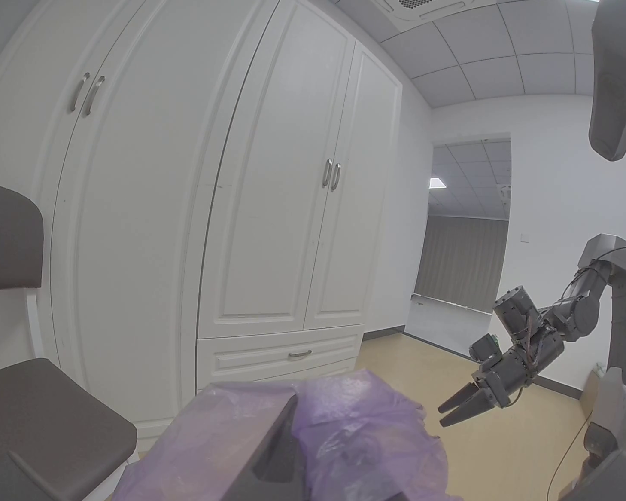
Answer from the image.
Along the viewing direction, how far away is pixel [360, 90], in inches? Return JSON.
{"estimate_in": 34.8}
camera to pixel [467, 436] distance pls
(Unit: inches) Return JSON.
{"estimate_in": 28.6}
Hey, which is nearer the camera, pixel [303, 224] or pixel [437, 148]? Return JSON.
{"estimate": "pixel [303, 224]"}
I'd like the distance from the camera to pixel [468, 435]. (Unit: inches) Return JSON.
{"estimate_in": 28.8}
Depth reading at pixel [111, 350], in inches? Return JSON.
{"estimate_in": 16.6}
